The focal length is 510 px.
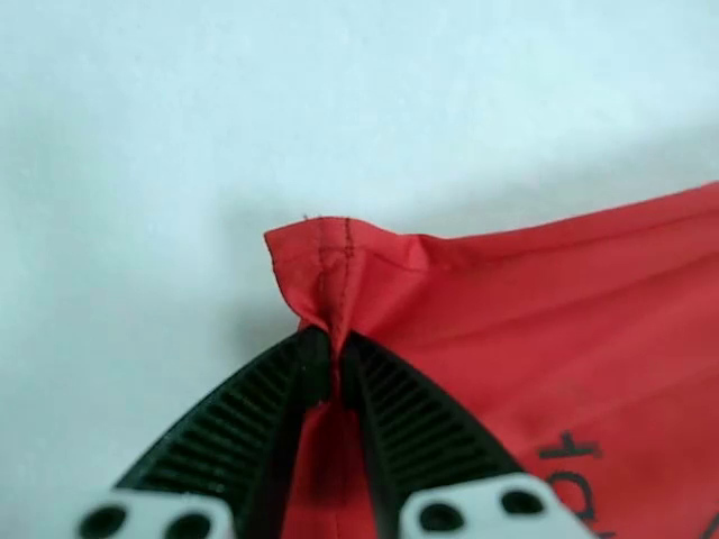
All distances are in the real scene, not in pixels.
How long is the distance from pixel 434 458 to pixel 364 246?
0.216 ft

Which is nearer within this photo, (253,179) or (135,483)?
(135,483)

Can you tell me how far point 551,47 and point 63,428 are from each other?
19.8cm

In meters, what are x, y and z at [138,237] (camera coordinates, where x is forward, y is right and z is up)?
(0.167, -0.072, 0.011)

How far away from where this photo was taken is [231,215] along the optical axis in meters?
0.166

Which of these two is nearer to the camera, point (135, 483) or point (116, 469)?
point (135, 483)

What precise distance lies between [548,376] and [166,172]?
0.136 meters

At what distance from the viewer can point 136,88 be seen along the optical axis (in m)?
0.174

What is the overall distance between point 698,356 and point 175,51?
0.622ft

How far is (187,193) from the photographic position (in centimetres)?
16.8

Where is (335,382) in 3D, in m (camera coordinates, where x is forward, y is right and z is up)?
(0.131, -0.006, -0.029)

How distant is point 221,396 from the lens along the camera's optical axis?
10.2 centimetres

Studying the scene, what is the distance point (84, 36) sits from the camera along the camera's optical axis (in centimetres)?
17.8

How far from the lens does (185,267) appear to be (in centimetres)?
16.5

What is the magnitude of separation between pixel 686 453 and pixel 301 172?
0.140 metres

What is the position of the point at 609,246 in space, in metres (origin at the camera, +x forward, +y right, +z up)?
(0.146, 0.072, 0.007)

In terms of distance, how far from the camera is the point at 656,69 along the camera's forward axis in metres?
0.161

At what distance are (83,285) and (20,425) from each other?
0.159 ft

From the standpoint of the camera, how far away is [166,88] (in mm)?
173

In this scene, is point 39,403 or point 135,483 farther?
point 39,403

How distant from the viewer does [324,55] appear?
0.170 m
